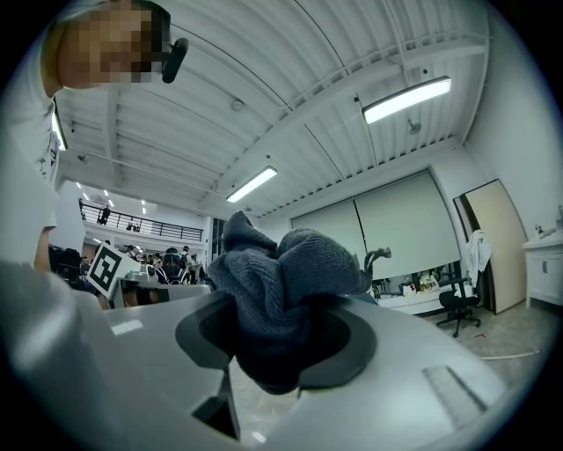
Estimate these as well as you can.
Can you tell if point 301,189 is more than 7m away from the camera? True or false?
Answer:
False.
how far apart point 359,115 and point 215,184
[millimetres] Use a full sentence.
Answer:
Between point 359,115 and point 215,184, the distance is 2735mm.
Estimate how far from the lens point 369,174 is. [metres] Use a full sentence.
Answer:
From where the picture was taken, point 369,174 is about 2.41m away.
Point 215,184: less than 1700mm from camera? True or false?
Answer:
False.
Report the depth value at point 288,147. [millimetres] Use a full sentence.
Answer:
Point 288,147 is at a depth of 1873mm.
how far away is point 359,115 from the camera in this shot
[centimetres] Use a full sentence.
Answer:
The range from the camera to point 359,115 is 133cm.
